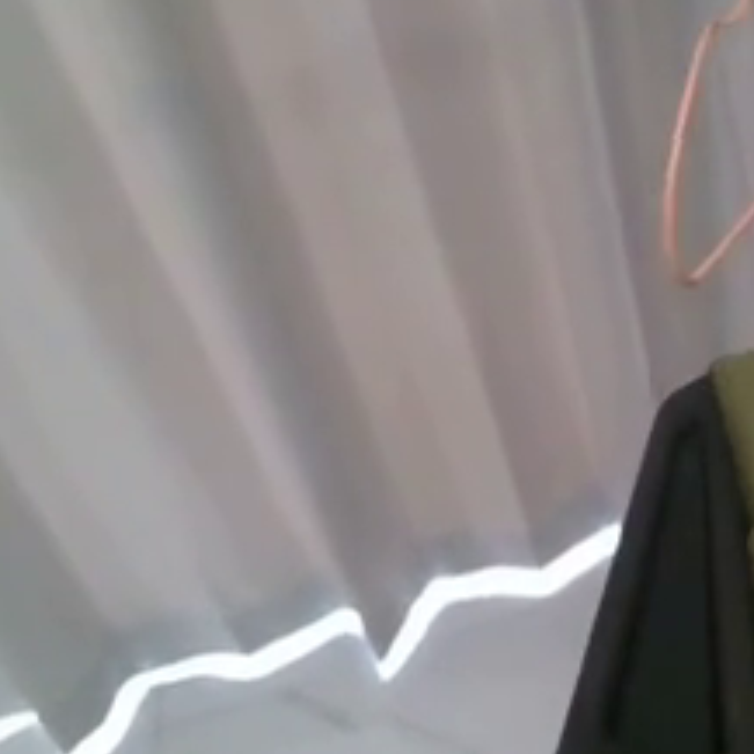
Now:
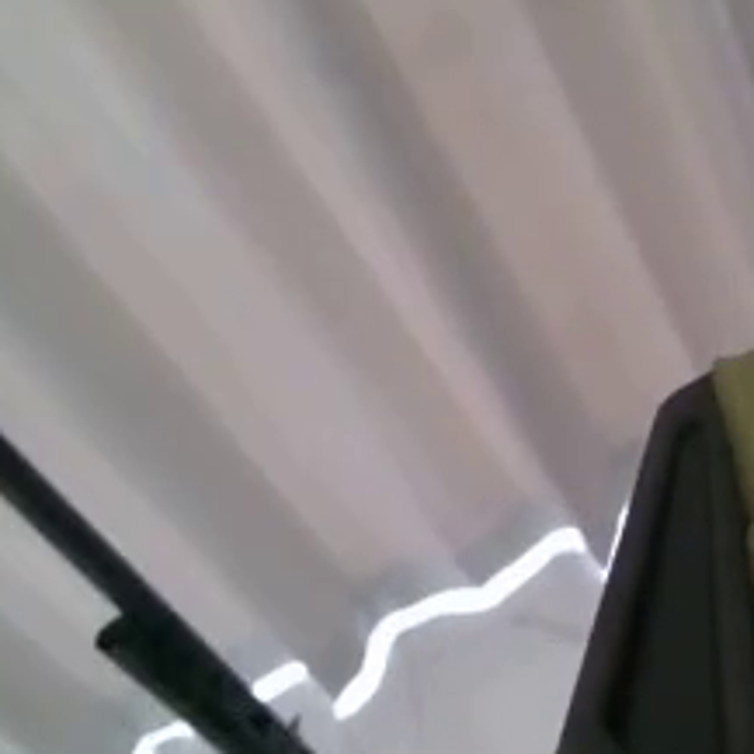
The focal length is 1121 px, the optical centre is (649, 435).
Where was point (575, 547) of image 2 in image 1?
[355, 631]
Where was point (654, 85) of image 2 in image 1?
[515, 182]
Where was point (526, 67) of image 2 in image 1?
[387, 140]
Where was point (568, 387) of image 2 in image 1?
[377, 465]
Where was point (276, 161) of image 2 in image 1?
[103, 183]
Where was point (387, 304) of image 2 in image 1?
[199, 349]
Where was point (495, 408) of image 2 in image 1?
[296, 474]
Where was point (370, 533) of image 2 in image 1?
[138, 584]
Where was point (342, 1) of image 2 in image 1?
[204, 36]
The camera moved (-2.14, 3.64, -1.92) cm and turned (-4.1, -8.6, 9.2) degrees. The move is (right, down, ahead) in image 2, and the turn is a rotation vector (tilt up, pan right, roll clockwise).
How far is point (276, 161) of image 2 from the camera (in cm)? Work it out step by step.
Same point in image 1: (103, 183)
Lens distortion: too large to triangulate
Depth ≈ 120.8 cm
